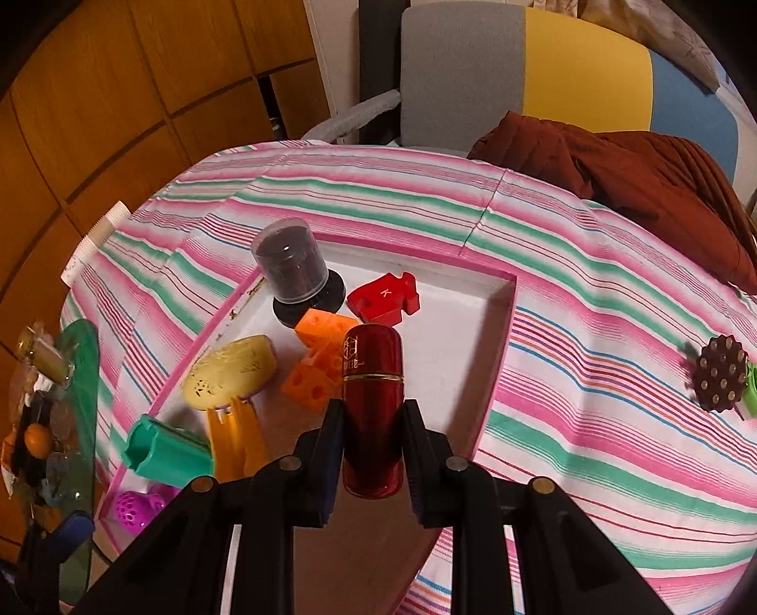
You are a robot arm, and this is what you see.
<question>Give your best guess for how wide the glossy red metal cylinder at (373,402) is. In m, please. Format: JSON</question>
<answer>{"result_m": 0.020}</answer>
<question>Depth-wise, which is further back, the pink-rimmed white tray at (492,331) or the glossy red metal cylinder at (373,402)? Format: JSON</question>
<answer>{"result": "pink-rimmed white tray"}</answer>
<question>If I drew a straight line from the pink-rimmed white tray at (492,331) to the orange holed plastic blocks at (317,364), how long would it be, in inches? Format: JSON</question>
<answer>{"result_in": 4.5}</answer>
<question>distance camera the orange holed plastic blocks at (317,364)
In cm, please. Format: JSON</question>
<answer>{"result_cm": 16.4}</answer>
